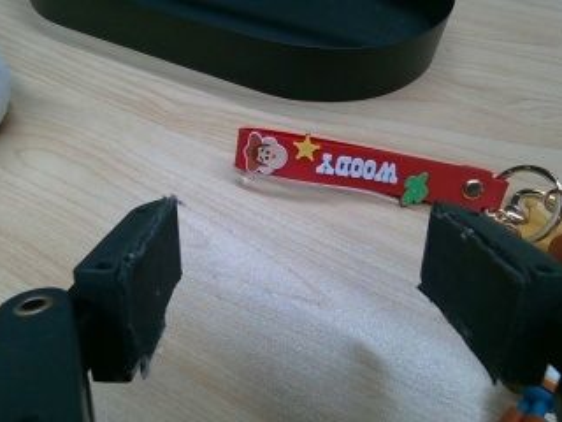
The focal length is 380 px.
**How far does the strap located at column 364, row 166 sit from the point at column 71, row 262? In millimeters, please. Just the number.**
116

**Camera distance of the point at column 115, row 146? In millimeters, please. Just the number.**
173

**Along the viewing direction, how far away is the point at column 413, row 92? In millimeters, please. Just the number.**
208

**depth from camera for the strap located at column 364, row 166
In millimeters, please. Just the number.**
153

